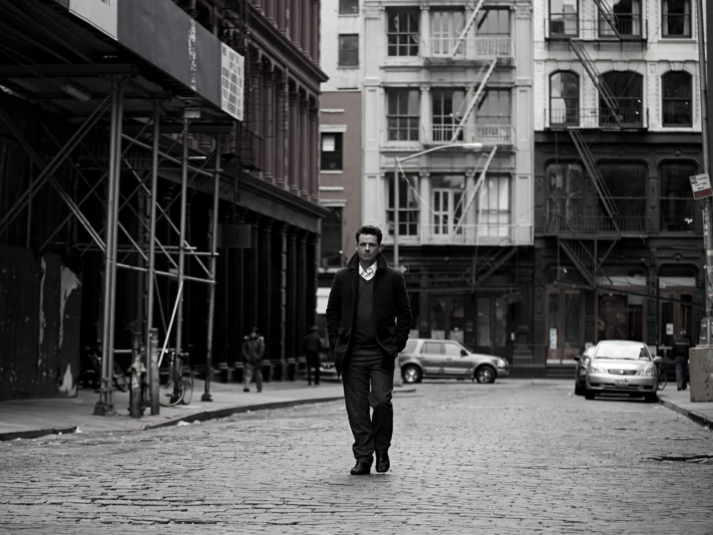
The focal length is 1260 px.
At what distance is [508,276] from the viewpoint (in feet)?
176

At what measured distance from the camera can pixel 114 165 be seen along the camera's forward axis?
18.7 metres

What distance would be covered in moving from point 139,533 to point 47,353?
15390 millimetres

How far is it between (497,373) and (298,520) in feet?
121

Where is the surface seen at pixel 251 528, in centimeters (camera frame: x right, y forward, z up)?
(-64, 762, -158)

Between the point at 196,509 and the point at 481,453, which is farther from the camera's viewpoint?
the point at 481,453

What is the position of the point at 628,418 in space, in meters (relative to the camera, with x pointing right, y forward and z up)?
(4.64, 21.41, -2.57)

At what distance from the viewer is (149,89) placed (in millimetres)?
20750

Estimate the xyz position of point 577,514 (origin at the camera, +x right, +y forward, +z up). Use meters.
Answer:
(1.49, 8.49, -1.67)

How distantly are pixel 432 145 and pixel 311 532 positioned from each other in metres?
47.3

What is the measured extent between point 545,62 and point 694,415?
115 ft

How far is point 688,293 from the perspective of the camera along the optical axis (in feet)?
173

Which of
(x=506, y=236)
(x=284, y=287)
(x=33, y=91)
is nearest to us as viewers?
(x=33, y=91)

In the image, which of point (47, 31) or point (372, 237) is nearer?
point (372, 237)

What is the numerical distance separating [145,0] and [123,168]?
7.33 m

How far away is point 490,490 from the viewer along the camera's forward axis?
983cm

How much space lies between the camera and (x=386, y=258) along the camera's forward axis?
2207 inches

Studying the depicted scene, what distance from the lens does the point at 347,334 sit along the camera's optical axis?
417 inches

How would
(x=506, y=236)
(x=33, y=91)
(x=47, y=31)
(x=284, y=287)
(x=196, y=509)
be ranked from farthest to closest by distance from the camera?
(x=506, y=236) > (x=284, y=287) > (x=33, y=91) > (x=47, y=31) > (x=196, y=509)

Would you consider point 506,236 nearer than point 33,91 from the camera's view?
No

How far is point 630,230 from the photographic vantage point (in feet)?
175

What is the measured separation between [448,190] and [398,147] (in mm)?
2928

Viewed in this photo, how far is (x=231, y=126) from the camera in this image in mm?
24547
